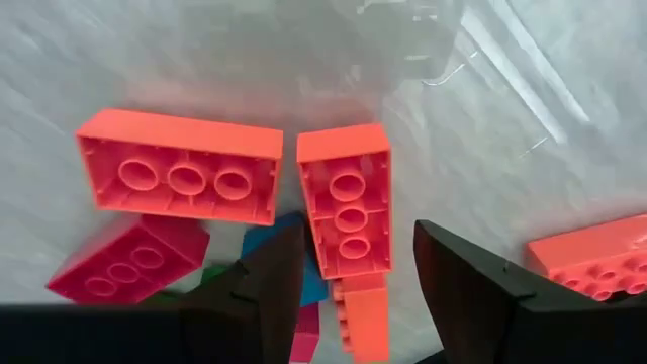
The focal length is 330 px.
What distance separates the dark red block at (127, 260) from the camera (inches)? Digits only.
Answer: 5.4
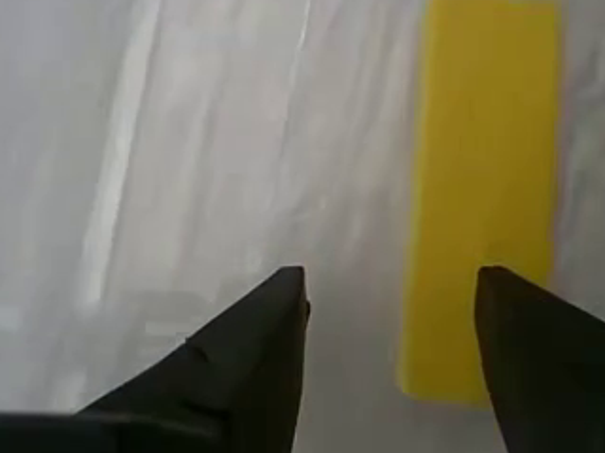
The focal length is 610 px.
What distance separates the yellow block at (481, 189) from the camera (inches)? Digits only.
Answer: 4.5
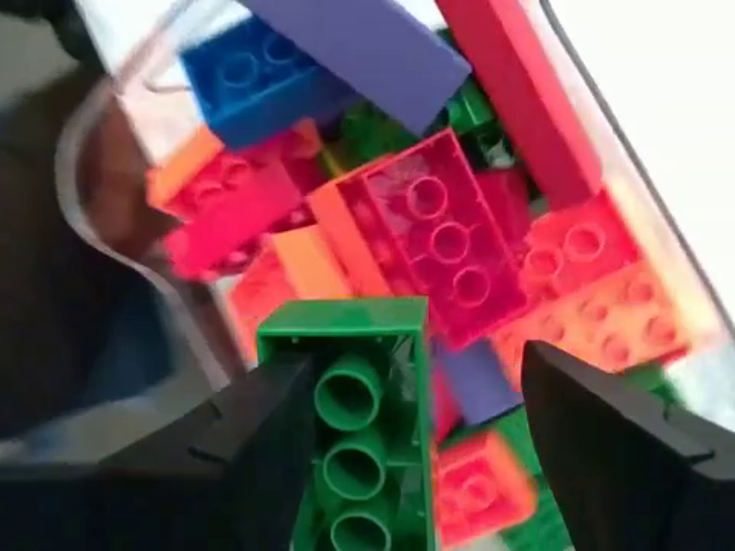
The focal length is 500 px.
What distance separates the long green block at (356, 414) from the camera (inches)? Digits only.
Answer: 3.8
